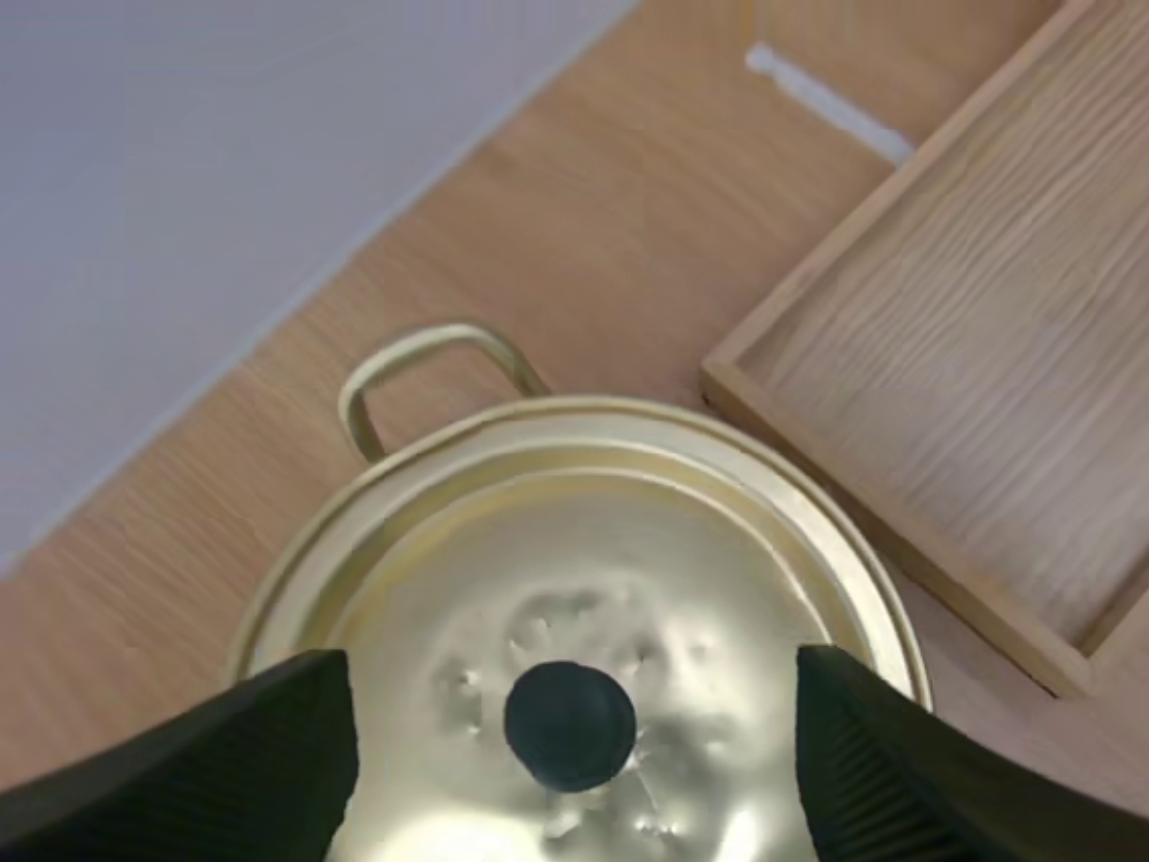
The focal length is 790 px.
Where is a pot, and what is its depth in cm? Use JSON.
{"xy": [624, 537], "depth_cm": 20.6}
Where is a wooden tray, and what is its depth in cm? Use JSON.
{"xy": [1028, 363], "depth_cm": 27.6}
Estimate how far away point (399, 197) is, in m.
0.327
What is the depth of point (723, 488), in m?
0.208
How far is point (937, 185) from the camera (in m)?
0.297
